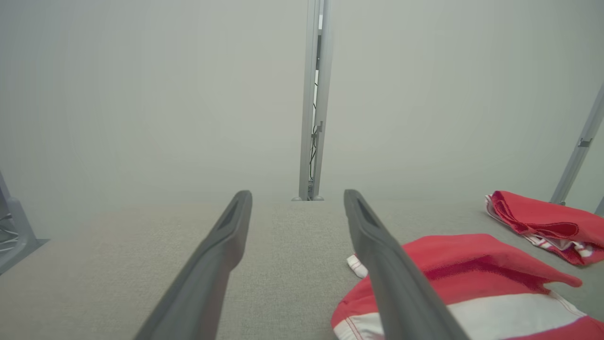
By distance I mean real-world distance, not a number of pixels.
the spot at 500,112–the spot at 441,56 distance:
0.30 m
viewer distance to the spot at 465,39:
0.68 m
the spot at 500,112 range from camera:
0.77 m
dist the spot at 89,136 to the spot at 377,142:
0.88 m
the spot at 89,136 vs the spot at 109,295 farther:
the spot at 89,136
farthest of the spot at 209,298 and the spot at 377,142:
the spot at 377,142
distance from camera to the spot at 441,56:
0.69 m
